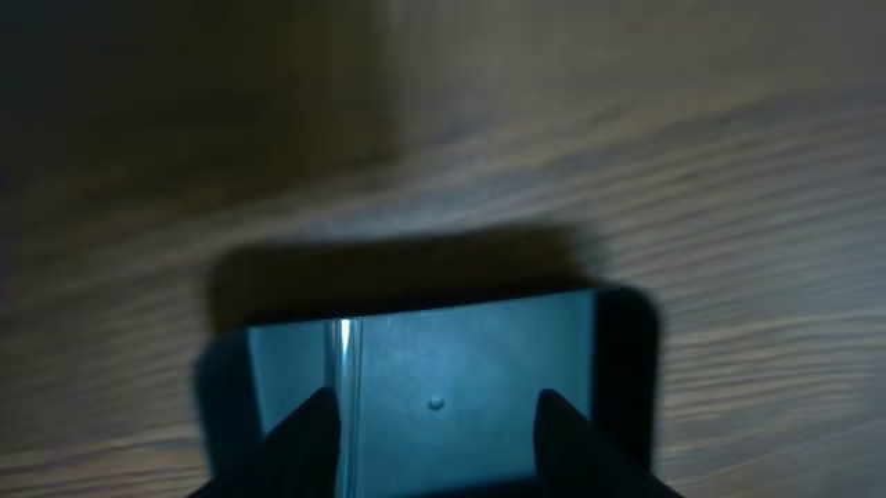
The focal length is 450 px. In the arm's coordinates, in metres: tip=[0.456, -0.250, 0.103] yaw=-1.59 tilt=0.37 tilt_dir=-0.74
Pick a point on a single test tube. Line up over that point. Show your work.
Single test tube: pixel (344, 381)
Where the gripper would land: (388, 283)
Gap right in the image ≈ -0.022 m
Gap up in the image ≈ -0.045 m
Image right, in the arm's axes = (cos(yaw), sin(yaw)) = (cos(-1.59), sin(-1.59)) = (-0.019, -1.000)
Image up, in the arm's axes = (-sin(yaw), cos(yaw)) = (1.000, -0.019)
Move = gap right × image right + gap up × image up = -0.022 × (-0.019, -1.000) + (-0.045) × (1.000, -0.019) = (-0.045, 0.023) m
New position = tip + move = (0.456, -0.250) + (-0.045, 0.023) = (0.411, -0.227) m
Distance to move = √((-0.045)² + 0.023²) = 0.051 m
Already lined up (within 0.02 m)? 0.051 ≥ 0.02, so no
